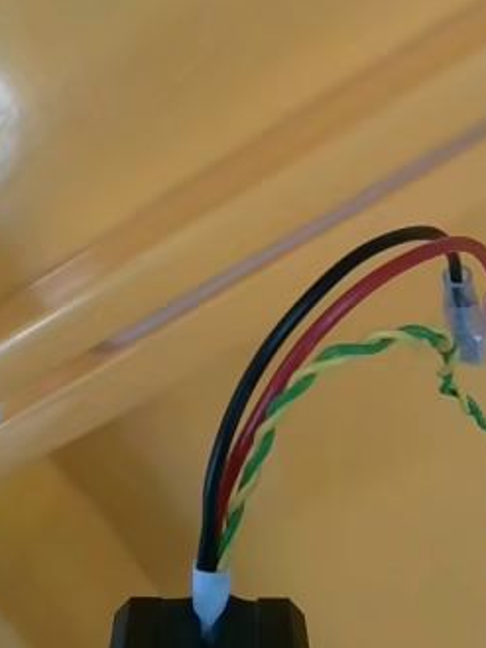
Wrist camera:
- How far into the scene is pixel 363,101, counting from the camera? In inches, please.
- About 7.9 inches.
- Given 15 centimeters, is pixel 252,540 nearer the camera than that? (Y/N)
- N
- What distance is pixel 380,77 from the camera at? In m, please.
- Approximately 0.215 meters.
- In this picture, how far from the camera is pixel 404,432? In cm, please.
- 27.8 centimeters, roughly.
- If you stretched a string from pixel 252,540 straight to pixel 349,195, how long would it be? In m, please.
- Around 0.163 meters, point to point.
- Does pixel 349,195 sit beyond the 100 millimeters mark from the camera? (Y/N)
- Y
